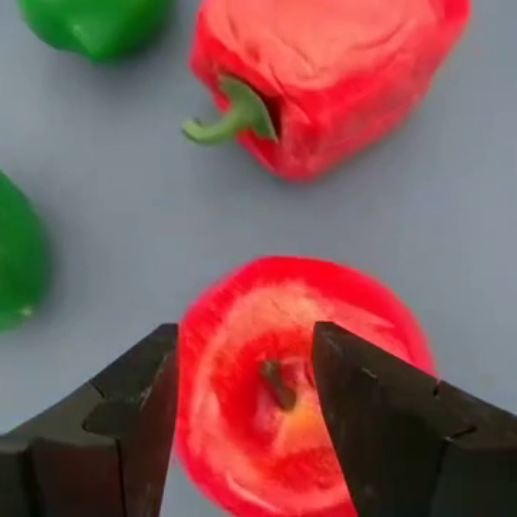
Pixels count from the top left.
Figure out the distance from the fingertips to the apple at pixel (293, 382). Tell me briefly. Around 2.2 centimetres to the apple at pixel (293, 382).
